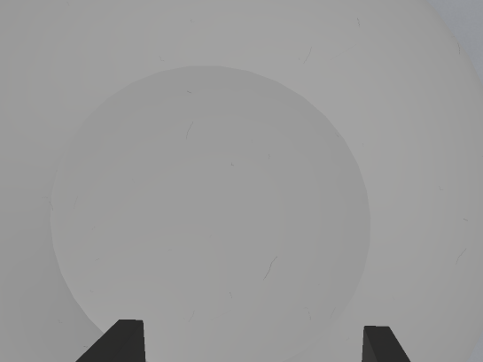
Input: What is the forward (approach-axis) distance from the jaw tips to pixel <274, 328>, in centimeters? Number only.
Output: 5.8
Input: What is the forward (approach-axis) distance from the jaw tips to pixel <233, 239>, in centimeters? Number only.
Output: 5.8
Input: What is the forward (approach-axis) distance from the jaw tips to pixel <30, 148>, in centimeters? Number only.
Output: 5.2
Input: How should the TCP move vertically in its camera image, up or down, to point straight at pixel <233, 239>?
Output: up
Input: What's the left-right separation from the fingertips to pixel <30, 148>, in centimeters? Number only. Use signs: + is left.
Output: +10.0
